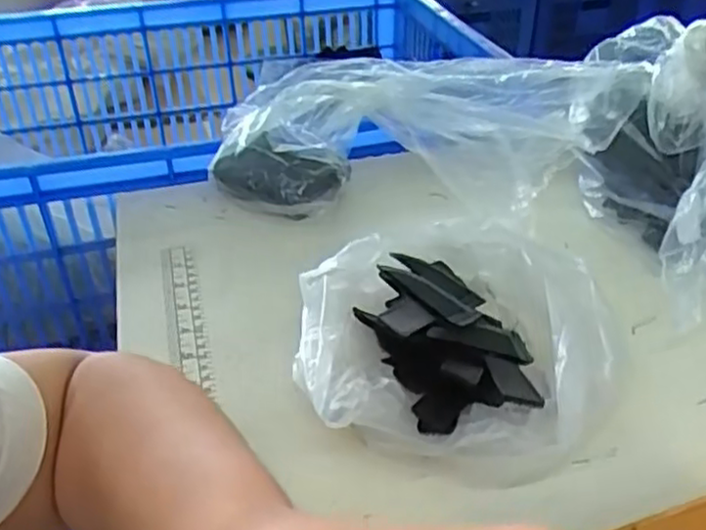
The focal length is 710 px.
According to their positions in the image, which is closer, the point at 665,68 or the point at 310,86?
the point at 665,68

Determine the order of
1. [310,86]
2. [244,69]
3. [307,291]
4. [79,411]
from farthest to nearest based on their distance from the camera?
[244,69] > [310,86] > [307,291] > [79,411]

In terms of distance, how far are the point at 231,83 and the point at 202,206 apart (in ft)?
1.532

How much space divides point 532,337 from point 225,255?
239 millimetres

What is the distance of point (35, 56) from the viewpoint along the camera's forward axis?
90.8 centimetres

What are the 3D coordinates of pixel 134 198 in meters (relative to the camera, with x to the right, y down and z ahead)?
(-0.187, -0.056, 0.605)

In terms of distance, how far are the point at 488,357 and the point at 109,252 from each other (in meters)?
0.412

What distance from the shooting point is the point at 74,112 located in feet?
3.254

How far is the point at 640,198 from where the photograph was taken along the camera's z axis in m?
0.538

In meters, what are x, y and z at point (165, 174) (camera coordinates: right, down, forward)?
(-0.164, -0.079, 0.621)

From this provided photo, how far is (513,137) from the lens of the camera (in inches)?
21.32

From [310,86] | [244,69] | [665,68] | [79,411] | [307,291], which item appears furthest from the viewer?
[244,69]

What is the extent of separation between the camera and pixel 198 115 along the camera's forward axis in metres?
1.021

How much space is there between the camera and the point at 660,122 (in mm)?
518

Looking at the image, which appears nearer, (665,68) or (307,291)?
(307,291)

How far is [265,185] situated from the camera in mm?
555

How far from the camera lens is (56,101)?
97.9cm

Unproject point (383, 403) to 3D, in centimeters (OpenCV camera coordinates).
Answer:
(1.6, 7.3, 37.5)

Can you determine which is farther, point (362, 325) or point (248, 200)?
point (248, 200)

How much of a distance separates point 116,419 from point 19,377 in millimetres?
52

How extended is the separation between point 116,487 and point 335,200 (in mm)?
322

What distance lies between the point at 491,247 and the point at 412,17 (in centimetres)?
65.5

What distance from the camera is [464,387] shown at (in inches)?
14.76
